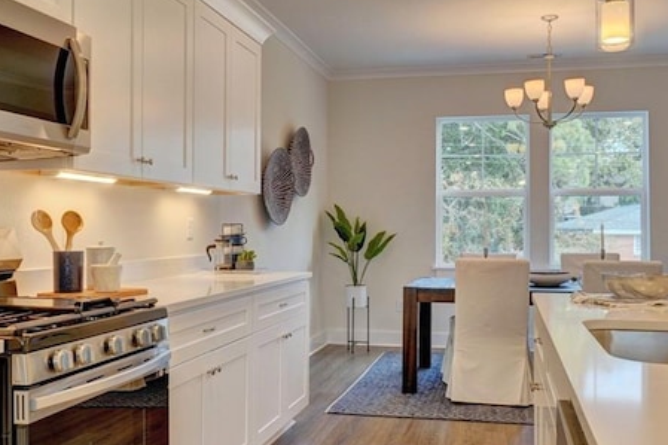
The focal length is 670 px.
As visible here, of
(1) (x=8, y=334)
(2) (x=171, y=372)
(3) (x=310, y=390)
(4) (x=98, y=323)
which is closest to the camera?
(1) (x=8, y=334)

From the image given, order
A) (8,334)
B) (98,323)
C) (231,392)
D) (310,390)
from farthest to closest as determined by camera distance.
(310,390), (231,392), (98,323), (8,334)

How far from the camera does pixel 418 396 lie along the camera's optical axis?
4455 mm

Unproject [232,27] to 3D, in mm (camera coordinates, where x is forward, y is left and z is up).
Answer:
(3626, 547, 1056)

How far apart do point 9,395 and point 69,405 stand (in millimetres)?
199

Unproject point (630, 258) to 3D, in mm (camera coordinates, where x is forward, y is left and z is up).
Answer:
(5880, -2641, -318)

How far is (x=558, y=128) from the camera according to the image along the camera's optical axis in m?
6.04

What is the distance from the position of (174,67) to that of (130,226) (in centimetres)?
80

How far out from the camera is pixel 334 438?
11.9 feet

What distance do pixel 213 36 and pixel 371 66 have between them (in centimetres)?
301

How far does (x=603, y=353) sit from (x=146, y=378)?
142cm

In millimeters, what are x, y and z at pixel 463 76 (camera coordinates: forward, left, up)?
(6194, -1209, 1360)

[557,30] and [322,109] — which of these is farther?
[322,109]

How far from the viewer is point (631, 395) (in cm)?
110

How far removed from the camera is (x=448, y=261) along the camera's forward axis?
6.33 m

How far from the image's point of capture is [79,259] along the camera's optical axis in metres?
2.41

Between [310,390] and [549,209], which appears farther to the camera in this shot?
[549,209]

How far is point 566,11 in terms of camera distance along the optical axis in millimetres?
4506

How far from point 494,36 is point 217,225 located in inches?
103

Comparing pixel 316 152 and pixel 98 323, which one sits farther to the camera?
pixel 316 152

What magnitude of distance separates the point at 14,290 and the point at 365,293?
13.0 ft

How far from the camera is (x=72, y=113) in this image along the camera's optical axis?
2246mm

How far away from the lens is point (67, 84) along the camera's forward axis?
2.24 m
